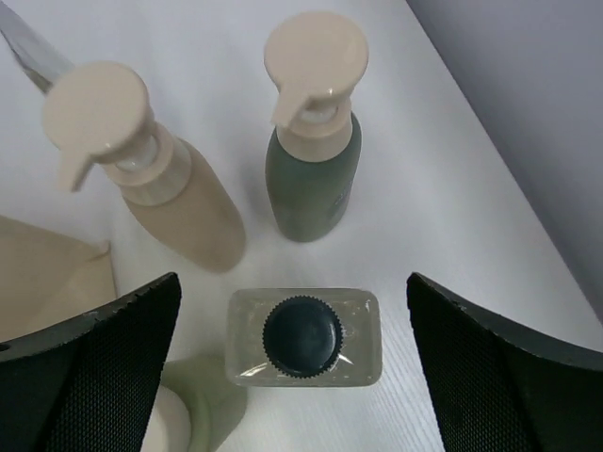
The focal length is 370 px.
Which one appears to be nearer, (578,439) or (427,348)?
(578,439)

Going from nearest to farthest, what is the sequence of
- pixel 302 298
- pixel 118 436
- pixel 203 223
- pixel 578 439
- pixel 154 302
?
pixel 578 439 → pixel 118 436 → pixel 154 302 → pixel 302 298 → pixel 203 223

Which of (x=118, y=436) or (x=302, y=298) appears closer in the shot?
(x=118, y=436)

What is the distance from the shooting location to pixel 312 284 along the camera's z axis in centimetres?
34.4

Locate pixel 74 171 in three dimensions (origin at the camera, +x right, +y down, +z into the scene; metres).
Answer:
(-0.095, -0.024, 0.153)

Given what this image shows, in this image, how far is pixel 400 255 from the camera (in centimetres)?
35.0

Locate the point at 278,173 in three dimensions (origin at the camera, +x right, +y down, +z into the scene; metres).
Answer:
(-0.015, -0.036, 0.243)

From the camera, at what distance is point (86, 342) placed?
0.276 ft

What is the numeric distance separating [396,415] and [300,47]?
29.3cm

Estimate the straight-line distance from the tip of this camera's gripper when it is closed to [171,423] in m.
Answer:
0.10

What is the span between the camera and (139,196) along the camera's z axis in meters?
0.21

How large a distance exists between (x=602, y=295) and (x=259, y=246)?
1.055ft

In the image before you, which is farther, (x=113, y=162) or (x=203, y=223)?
(x=203, y=223)

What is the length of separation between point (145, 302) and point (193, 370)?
5.18 inches

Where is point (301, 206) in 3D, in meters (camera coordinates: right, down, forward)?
(0.000, -0.016, 0.267)

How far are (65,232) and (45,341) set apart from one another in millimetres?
332

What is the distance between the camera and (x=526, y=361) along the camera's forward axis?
0.239 ft

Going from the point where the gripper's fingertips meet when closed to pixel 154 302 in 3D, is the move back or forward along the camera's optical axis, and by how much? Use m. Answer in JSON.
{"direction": "back", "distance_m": 0.026}

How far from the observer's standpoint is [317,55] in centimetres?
16.3

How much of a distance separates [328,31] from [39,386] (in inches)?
6.52

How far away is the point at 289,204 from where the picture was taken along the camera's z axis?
0.878ft

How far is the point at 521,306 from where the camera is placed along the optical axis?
1.098ft

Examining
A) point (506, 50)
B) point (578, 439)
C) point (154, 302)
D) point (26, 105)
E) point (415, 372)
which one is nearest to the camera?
point (578, 439)

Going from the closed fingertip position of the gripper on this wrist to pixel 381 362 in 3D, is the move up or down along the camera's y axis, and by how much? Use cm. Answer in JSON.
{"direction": "down", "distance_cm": 4.2}

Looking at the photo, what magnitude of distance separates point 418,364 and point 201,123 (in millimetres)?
321

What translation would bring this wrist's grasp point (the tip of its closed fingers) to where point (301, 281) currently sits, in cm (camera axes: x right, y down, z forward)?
(0.3, 2.8, 19.6)

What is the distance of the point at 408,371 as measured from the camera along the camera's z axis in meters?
0.32
